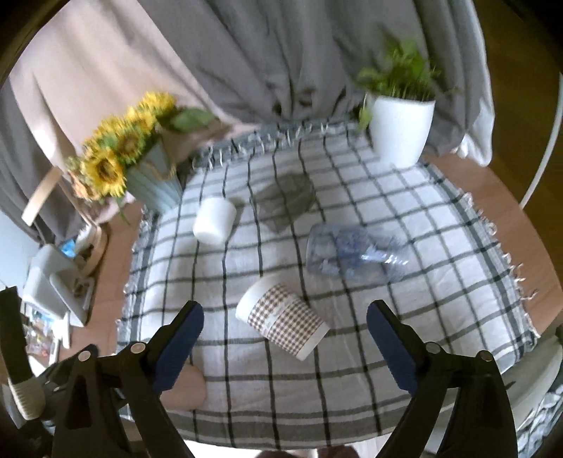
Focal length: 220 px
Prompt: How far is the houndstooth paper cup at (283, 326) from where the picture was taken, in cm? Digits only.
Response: 21

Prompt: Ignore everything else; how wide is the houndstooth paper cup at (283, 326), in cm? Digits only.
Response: 6

